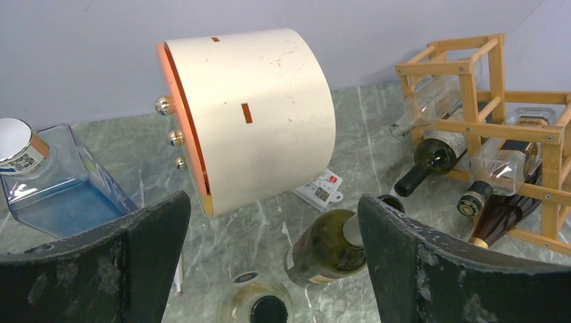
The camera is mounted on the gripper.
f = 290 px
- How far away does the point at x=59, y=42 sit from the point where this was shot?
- Somewhere near 0.406 meters.
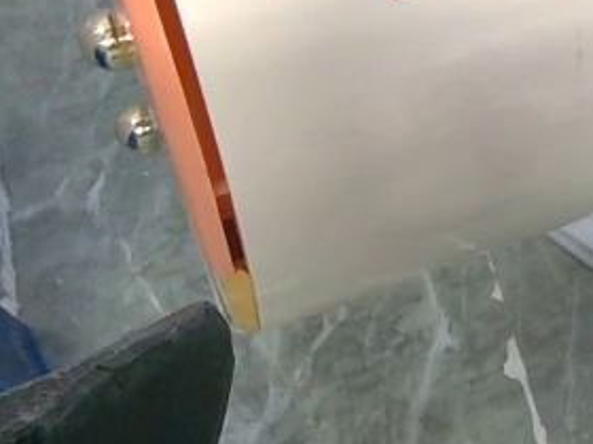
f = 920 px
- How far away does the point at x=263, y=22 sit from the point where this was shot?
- Somewhere near 0.239 meters.
